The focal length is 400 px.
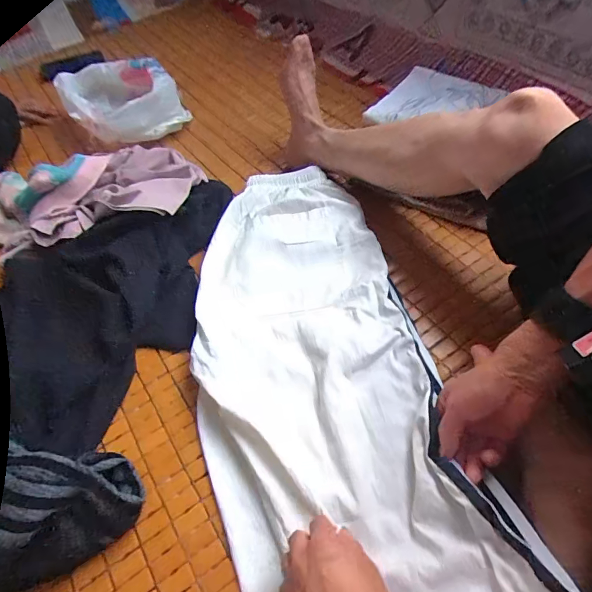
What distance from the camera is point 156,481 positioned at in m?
0.447

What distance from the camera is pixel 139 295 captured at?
0.585 meters

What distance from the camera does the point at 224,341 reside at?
51.1 centimetres

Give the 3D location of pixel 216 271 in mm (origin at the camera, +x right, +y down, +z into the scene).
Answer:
(-116, -35, 583)

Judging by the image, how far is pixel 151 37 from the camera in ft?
4.256

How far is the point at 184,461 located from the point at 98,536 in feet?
0.339

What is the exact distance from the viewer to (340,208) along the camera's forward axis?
24.50 inches

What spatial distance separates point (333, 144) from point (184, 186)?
0.249 m

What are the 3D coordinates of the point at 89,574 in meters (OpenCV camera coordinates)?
(-0.206, 0.278, 0.402)

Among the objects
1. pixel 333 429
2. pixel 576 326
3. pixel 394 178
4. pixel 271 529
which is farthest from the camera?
pixel 394 178

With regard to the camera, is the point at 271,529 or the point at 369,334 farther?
the point at 369,334

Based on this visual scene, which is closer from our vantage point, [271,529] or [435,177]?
[271,529]

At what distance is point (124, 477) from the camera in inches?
16.90

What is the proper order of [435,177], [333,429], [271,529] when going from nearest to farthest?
[271,529] < [333,429] < [435,177]

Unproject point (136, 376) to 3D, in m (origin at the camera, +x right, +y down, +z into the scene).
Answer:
(-0.212, 0.107, 0.533)

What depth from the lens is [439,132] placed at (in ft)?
1.607

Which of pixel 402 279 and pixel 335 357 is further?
pixel 402 279

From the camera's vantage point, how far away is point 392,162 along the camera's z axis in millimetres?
546

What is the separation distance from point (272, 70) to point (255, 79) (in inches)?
1.95

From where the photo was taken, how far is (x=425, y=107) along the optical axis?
649mm

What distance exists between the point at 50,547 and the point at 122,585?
0.268 feet

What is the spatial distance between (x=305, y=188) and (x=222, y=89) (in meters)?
0.524

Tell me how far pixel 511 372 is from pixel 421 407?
0.102m
